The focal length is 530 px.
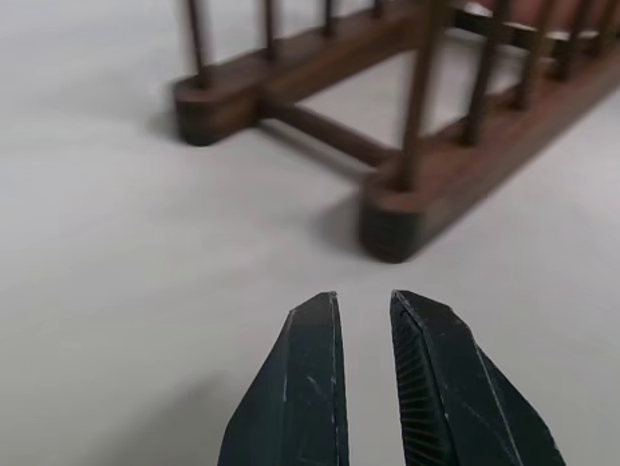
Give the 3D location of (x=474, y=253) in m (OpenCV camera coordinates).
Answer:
(0.054, 0.007, 0.172)

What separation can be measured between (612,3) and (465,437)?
0.800 ft

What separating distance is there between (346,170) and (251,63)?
70 millimetres

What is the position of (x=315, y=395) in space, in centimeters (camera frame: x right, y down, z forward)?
(0.1, 2.1, 6.7)

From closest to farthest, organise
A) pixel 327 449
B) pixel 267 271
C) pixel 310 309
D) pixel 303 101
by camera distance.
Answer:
pixel 327 449
pixel 310 309
pixel 267 271
pixel 303 101

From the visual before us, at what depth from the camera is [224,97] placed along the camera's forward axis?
0.710 ft

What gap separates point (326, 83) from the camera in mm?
255

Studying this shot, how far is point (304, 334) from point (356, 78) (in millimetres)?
211

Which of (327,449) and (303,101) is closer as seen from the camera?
(327,449)

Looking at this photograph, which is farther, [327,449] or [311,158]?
[311,158]

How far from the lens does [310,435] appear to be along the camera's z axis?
0.061m

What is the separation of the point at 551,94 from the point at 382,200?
0.356ft

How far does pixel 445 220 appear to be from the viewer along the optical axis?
0.178 metres

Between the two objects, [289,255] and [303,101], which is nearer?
[289,255]

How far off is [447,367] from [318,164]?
148 mm

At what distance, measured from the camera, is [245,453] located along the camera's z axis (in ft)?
0.204

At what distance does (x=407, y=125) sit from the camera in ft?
0.512

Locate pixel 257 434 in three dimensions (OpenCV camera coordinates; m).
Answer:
(-0.006, 0.025, 0.064)

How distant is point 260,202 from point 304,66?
8.4cm

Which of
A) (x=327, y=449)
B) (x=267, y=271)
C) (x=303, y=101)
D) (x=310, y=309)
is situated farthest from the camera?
(x=303, y=101)

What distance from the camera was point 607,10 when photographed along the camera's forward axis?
0.782ft

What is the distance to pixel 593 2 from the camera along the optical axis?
0.209 metres

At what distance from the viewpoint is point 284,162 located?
21.1 centimetres
